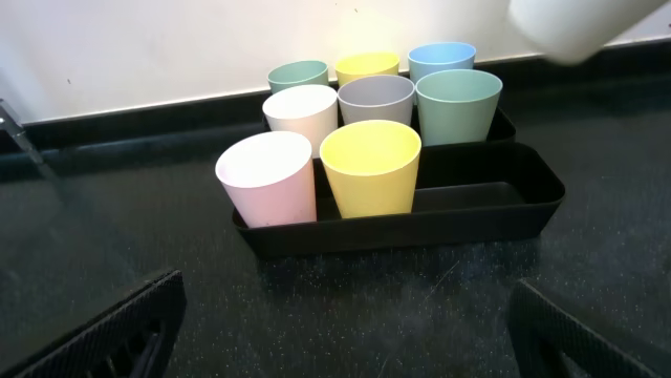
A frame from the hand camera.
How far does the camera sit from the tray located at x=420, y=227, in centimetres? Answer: 27.3 centimetres
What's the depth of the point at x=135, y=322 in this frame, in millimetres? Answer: 75 millimetres
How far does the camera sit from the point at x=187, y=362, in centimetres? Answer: 23.7 centimetres
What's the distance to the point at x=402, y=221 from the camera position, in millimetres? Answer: 268 millimetres
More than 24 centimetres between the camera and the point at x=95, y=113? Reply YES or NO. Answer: YES
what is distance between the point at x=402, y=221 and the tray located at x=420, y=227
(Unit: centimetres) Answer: 1.8 centimetres
